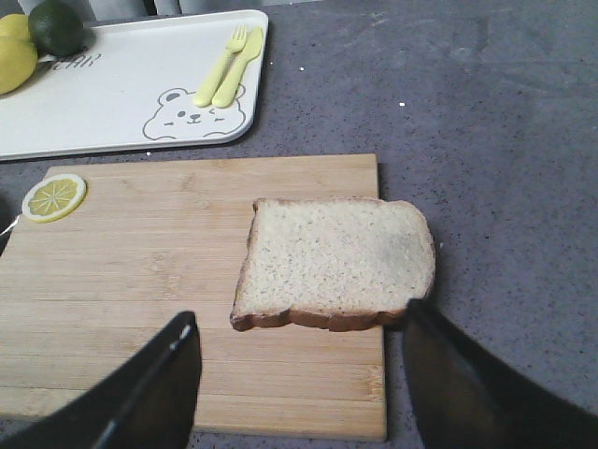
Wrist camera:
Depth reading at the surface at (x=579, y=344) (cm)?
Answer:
Approx. 30.0 cm.
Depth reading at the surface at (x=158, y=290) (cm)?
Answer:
Approx. 35.6 cm.
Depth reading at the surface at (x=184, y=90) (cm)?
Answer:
Approx. 54.6 cm.
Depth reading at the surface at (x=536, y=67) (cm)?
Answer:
Approx. 48.2 cm.
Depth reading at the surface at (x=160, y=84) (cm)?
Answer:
Approx. 56.1 cm.
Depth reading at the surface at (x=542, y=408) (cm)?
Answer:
Approx. 6.8 cm.
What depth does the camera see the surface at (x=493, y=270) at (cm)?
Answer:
Approx. 34.2 cm.
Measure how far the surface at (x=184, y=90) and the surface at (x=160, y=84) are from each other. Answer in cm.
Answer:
Approx. 3.8 cm.
